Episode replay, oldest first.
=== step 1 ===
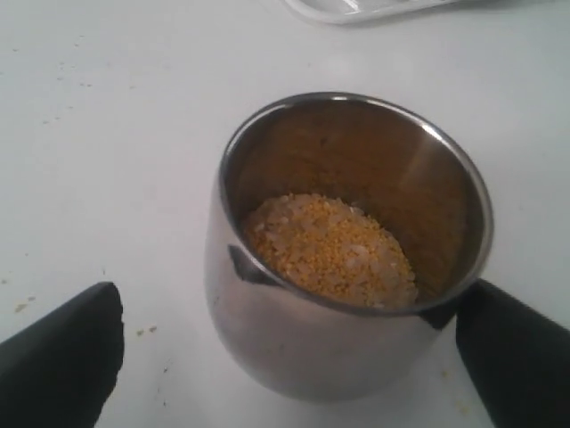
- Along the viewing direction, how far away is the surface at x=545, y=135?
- I'd say 242 mm.
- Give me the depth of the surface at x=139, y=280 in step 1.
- 164 mm from the camera.
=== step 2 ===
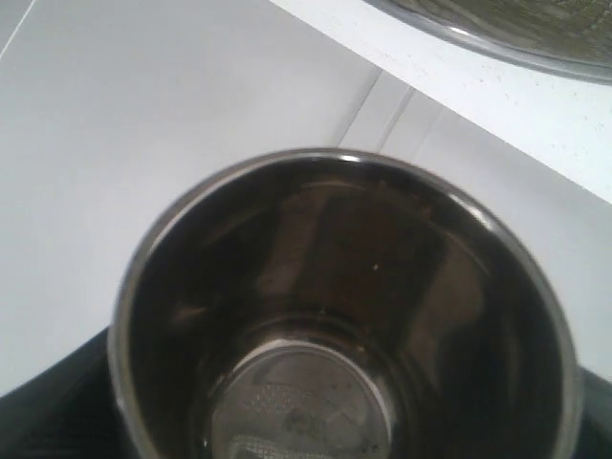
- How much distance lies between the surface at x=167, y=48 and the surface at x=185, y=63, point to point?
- Around 36 mm, point to point.
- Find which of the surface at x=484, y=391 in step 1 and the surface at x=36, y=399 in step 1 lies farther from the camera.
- The surface at x=484, y=391 in step 1, I'd say.
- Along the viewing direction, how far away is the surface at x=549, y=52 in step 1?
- Roughly 296 mm.
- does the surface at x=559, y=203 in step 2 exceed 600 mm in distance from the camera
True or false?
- True.
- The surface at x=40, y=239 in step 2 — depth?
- 710 mm or so.
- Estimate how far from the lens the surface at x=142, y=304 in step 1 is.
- That's 158 mm.
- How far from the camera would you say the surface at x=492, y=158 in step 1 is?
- 227 mm, roughly.
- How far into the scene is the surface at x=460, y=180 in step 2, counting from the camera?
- Close to 797 mm.
